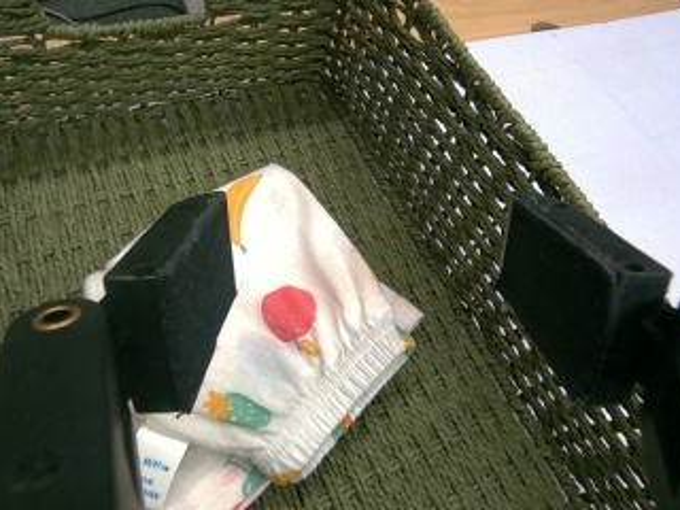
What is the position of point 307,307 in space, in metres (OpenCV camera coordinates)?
(-0.016, 0.026, 0.231)

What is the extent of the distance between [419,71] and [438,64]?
0.015m

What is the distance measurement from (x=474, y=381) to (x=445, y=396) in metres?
0.020

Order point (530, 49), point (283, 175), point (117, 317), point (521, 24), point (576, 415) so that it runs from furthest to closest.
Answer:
point (521, 24) > point (530, 49) > point (283, 175) > point (576, 415) > point (117, 317)

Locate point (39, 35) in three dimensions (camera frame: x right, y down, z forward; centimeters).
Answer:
(-15.3, -11.2, 23.4)

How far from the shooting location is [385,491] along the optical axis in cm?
21.5

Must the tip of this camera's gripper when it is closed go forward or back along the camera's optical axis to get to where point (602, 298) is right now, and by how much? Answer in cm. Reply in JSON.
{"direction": "back", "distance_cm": 2.9}

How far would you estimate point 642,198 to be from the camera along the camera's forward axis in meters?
0.357

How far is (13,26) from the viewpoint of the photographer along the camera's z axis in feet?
0.738

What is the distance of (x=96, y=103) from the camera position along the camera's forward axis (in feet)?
0.914

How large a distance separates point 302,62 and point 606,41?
1.122ft

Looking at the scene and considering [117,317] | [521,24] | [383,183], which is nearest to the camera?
[117,317]

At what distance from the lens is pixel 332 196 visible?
29.7cm

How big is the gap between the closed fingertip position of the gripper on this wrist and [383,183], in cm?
20.5

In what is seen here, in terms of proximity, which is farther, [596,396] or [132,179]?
[132,179]

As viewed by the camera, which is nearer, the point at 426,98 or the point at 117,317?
the point at 117,317

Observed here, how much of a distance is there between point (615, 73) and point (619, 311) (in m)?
0.462

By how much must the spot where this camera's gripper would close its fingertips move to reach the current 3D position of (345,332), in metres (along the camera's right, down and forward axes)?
(-0.003, 0.042, 0.115)

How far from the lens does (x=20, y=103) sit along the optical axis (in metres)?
0.259

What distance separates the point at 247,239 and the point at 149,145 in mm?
100

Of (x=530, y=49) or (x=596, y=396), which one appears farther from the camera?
(x=530, y=49)

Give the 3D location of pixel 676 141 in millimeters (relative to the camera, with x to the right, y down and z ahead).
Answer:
(300, -101, 404)

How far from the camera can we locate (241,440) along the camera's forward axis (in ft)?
0.611

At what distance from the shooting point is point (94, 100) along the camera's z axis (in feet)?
0.909

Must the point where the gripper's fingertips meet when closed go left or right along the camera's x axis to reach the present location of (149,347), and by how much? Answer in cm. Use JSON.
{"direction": "left", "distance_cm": 3.8}

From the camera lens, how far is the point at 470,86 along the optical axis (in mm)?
210

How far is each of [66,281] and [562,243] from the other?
23.7 cm
